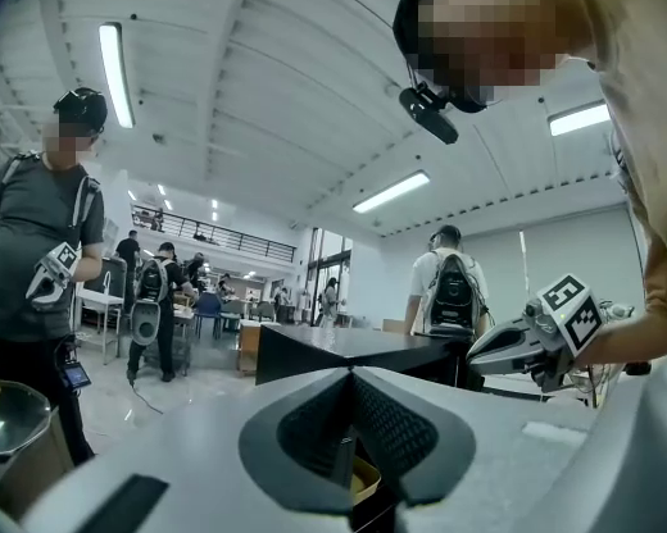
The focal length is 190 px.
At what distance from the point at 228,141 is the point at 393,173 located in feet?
7.257

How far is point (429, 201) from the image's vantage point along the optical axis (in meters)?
2.900

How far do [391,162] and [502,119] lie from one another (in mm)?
1302

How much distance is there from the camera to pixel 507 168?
5.795 feet

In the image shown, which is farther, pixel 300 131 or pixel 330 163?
pixel 330 163

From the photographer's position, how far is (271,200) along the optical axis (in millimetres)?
3356

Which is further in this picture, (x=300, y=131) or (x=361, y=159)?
(x=361, y=159)

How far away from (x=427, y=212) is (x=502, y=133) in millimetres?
1897

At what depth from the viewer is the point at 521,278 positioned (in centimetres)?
229.9

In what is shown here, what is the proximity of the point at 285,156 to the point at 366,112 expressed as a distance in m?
1.242

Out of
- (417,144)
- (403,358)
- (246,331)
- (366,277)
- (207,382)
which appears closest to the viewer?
(403,358)

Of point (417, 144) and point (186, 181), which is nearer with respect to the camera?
point (417, 144)

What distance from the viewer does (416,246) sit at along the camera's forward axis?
3.767 metres

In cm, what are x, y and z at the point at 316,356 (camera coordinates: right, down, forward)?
(-2.6, 13.1, 26.4)

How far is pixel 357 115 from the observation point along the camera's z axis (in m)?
1.646

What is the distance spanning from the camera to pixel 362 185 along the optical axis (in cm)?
270.2

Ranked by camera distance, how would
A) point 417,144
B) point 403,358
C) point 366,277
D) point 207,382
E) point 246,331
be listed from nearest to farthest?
point 403,358
point 417,144
point 207,382
point 246,331
point 366,277

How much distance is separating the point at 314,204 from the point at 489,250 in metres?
3.288

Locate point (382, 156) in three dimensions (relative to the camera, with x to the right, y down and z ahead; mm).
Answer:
(567, -1310, 2061)

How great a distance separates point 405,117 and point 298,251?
4.439 metres

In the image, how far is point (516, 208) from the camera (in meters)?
2.239

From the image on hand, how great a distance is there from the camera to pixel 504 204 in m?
2.388

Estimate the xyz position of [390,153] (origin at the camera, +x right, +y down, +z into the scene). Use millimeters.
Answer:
(638, -1319, 1977)
